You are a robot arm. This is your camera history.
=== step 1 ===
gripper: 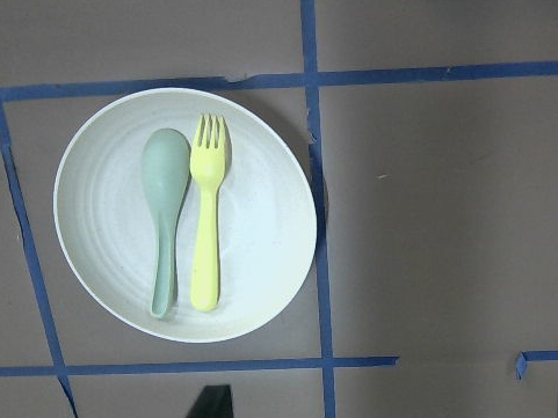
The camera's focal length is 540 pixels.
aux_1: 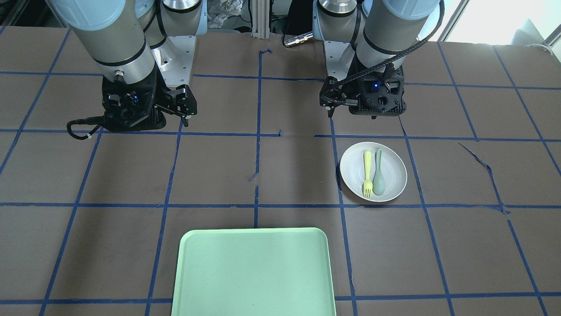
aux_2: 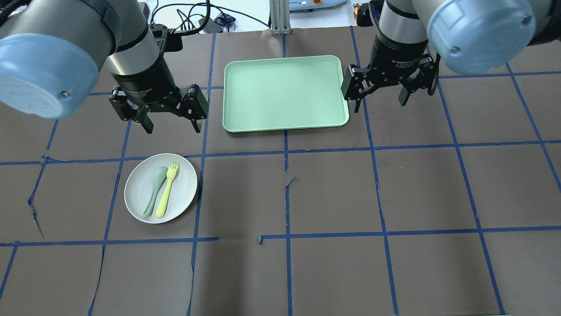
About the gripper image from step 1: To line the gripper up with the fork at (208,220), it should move 13.3 cm to the left and 1.7 cm up.
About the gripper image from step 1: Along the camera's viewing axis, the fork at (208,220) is 42.4 cm out.
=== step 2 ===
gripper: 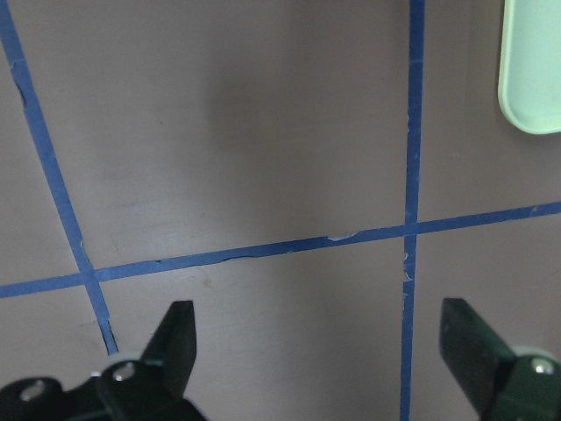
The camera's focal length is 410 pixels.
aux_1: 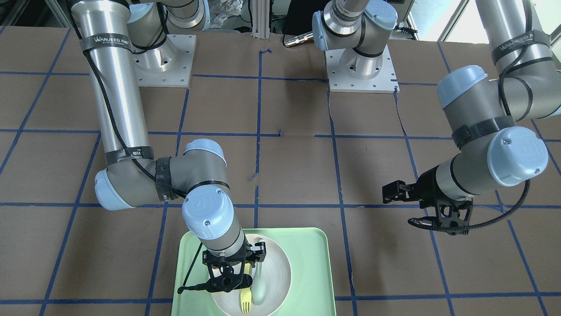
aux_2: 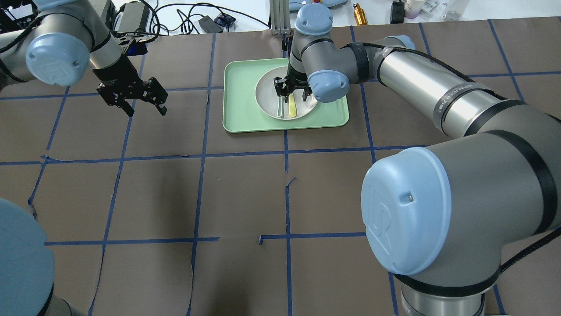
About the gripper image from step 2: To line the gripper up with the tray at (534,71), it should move 15.1 cm to the right and 10.5 cm up.
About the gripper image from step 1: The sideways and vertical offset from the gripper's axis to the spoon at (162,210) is 16.6 cm to the left and 2.6 cm up.
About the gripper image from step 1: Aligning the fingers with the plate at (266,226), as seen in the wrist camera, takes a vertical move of 1.1 cm up.
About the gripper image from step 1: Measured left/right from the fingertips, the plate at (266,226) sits 8.9 cm to the left.
